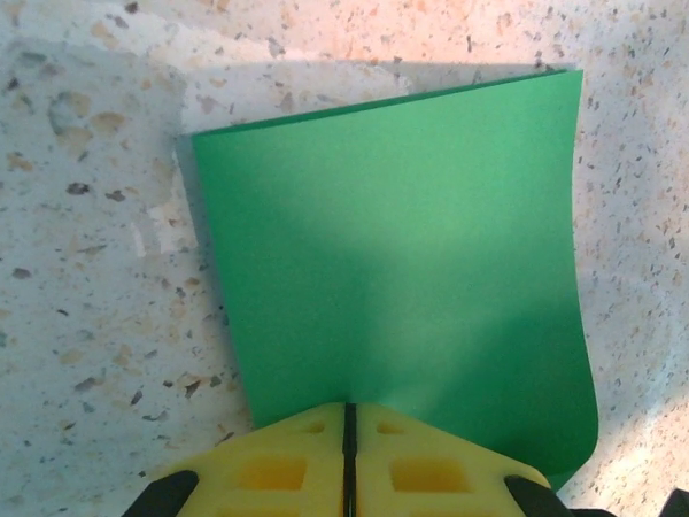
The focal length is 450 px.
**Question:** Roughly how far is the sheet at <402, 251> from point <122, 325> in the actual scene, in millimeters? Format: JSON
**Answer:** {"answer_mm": 53}

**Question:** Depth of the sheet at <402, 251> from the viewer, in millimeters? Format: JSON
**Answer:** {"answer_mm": 90}

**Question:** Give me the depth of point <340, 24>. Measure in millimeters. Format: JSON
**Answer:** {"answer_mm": 77}

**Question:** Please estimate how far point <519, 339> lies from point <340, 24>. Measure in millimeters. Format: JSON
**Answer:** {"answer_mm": 89}

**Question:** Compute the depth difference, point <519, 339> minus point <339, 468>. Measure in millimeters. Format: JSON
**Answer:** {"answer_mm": 55}

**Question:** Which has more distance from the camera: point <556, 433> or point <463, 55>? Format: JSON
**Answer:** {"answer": "point <556, 433>"}

